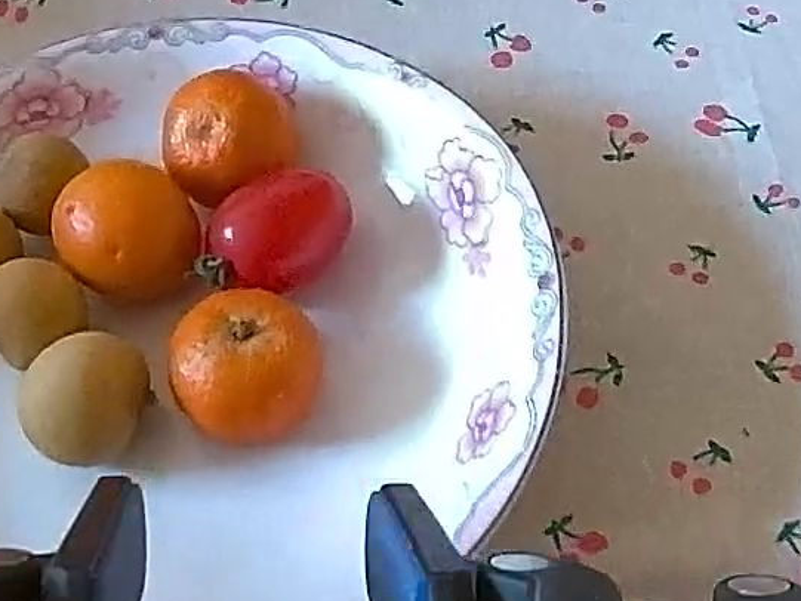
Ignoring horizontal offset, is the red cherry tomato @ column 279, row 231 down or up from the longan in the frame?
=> up
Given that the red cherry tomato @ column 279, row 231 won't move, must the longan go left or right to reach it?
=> right
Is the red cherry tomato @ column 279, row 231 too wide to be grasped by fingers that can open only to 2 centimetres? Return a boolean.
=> true
